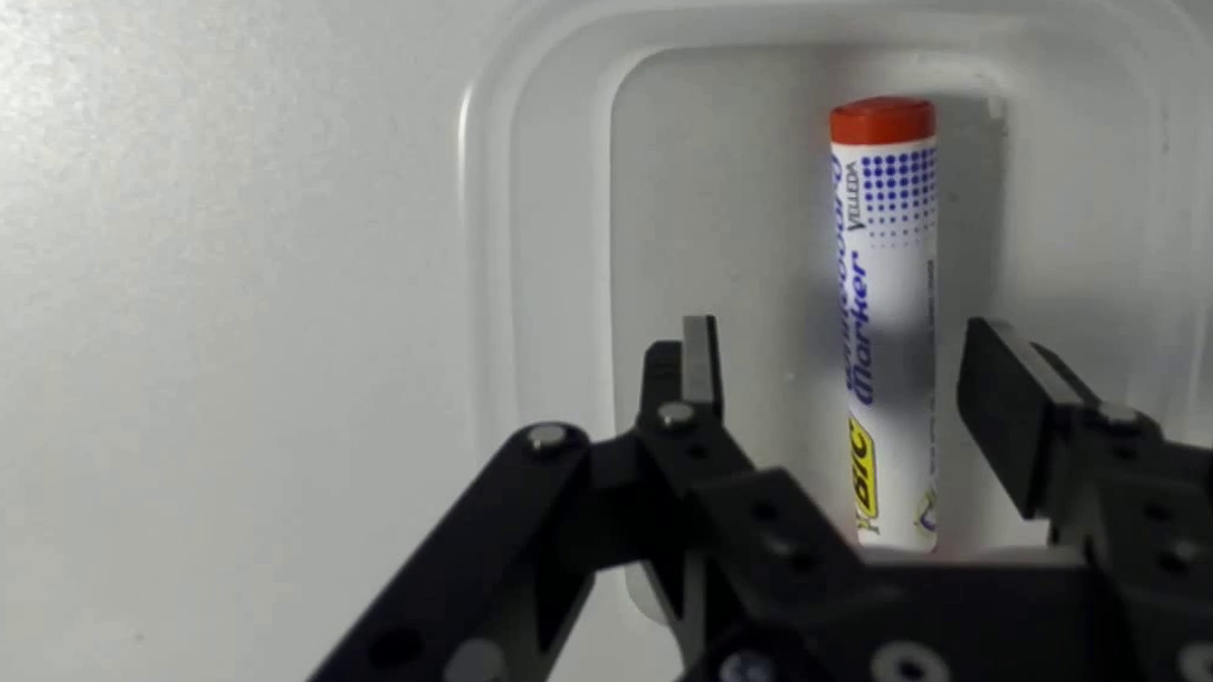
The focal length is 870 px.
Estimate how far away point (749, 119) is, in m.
0.182
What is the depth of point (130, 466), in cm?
21.5
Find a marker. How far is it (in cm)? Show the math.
Location: (891, 234)
Opposite edges: (841, 325), (935, 322)
Apparent size = sqrt((935 - 841)^2 + (325 - 322)^2) = 94 px
True size ≈ 1.9 cm
Distance from the camera = focal length * true size / apparent size = 870 * 1.9 / 94 = 17.6 cm
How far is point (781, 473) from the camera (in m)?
0.106
